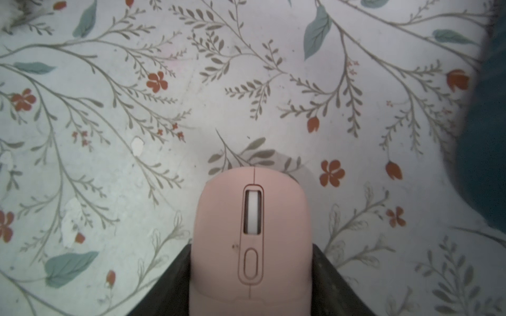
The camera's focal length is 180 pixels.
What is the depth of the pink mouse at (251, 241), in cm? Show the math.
True size ≈ 5.9 cm
Opposite edges: (193, 241), (311, 241)
Size in the image = 311 - 193 = 118 px
Depth = focal length · true size / size in the image = 180 · 5.9 / 118 = 9.0 cm
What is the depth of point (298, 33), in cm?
12.6
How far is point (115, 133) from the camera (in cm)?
11.7
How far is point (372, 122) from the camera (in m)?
0.118
